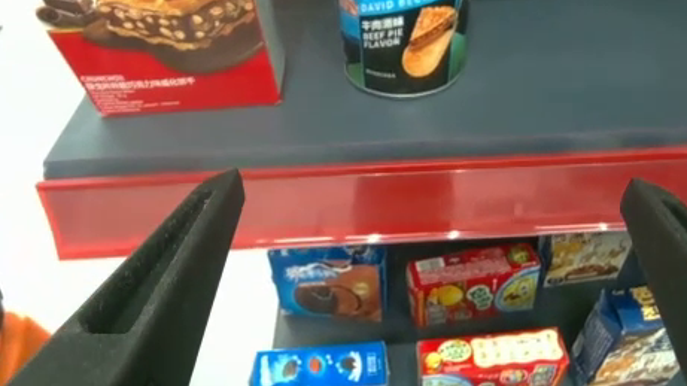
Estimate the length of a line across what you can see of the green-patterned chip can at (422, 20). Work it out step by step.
Physical size: about 5.8 cm
Edge pixels: (342, 20), (467, 20)
Size in pixels = 467 - 342 = 125 px
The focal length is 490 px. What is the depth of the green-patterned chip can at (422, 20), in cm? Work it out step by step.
Distance from the camera = focal length * physical size / size in pixels = 490 * 5.8 / 125 = 22.7 cm
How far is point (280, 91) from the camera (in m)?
0.248
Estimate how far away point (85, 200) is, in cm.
22.5
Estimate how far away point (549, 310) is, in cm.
58.6
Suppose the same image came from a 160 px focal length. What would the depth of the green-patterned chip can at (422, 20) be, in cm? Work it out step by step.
Distance from the camera = focal length * physical size / size in pixels = 160 * 5.8 / 125 = 7.4 cm
